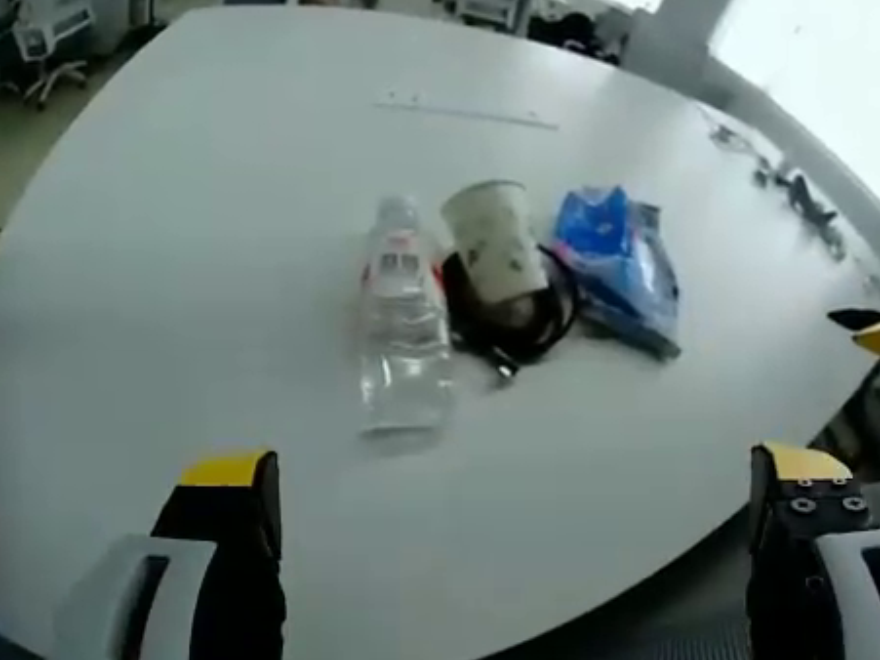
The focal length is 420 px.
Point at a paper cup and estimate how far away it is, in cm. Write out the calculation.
Pixel: (486, 215)
Endpoints: (478, 183), (513, 297)
Size in pixels = √((513 - 478)² + (297 - 183)²) = 119 px
Actual size ≈ 8.3 cm
Distance from the camera = focal length × actual size / size in pixels = 420 × 8.3 / 119 = 29.3 cm
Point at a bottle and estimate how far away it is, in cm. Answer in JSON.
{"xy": [408, 362], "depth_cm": 27.0}
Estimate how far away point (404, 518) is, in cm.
19.8
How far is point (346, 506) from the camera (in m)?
0.19
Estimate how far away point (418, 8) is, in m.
2.65
